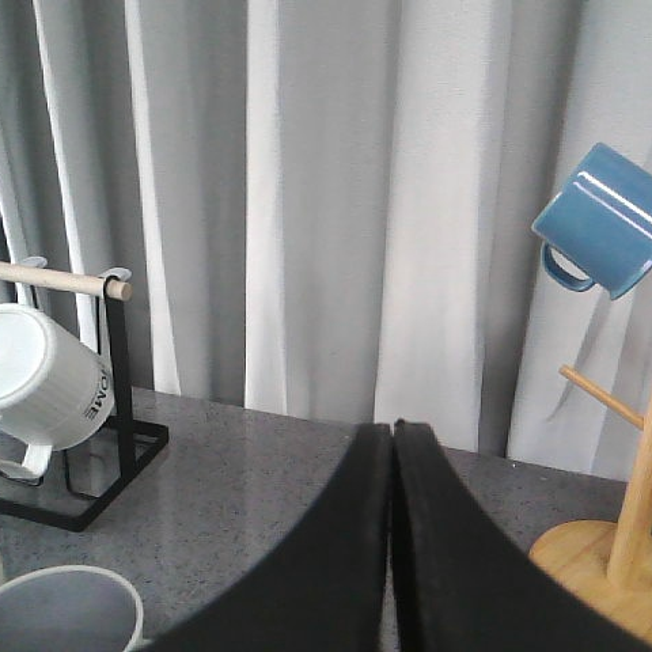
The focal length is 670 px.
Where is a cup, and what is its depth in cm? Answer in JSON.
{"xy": [613, 220], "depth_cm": 37.2}
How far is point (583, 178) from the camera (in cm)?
37.9
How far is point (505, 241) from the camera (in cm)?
58.6
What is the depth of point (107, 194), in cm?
67.6
